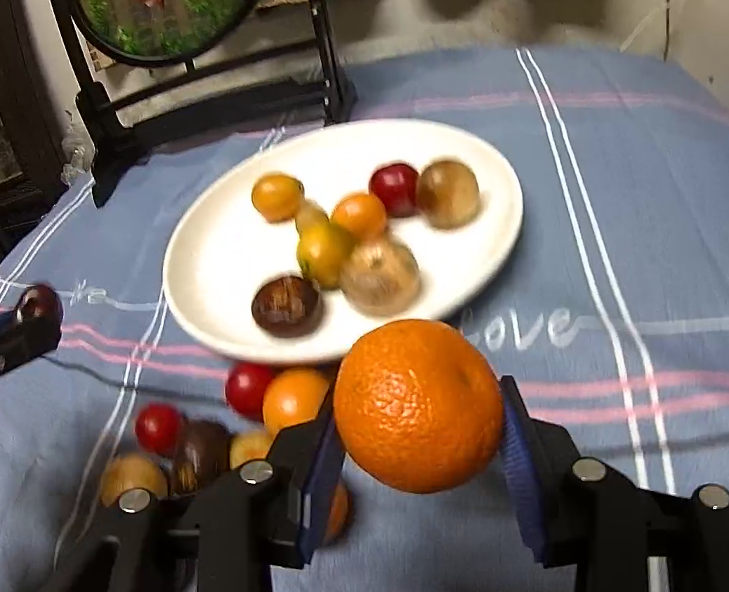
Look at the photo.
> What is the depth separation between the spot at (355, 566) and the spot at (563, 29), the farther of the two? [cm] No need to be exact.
65 cm
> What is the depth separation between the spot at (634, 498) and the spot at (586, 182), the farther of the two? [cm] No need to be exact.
22 cm
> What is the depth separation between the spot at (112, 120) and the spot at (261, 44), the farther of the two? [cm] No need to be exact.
50 cm
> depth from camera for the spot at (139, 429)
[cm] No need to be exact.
21 cm
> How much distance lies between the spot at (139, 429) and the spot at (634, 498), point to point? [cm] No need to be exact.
23 cm
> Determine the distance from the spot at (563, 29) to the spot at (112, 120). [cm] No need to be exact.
97 cm
